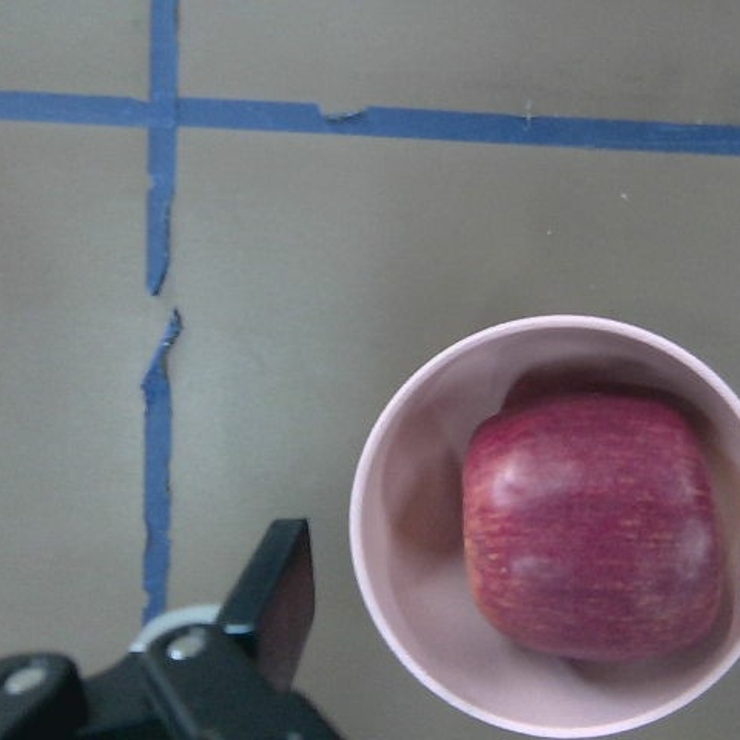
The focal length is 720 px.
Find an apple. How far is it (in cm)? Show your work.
Position in the image: (595, 558)
Edges: (592, 393), (592, 660)
Size in the image = 660 - 393 = 267 px
True size ≈ 7.3 cm
Distance = focal length × true size / size in the image = 720 × 7.3 / 267 = 19.7 cm
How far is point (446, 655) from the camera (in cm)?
21.5
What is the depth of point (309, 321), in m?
0.254
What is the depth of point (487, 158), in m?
0.246
